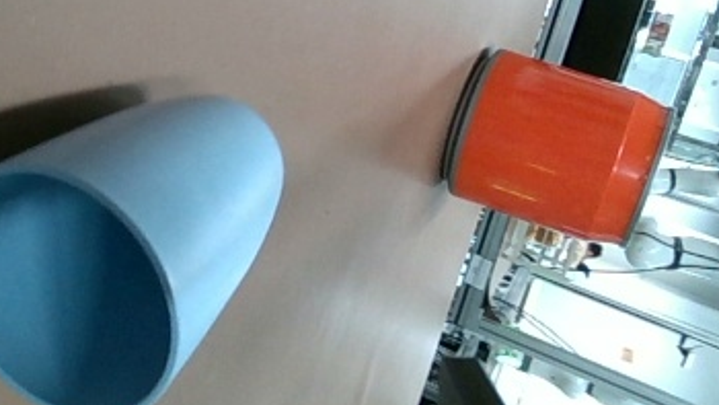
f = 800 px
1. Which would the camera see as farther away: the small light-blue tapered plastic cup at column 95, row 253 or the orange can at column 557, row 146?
the orange can
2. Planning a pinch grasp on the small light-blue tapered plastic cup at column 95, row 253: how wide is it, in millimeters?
75 millimeters
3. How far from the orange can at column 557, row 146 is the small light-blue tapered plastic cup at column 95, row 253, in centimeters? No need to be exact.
67 centimeters
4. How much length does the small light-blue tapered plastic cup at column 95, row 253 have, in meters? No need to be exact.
0.11 meters
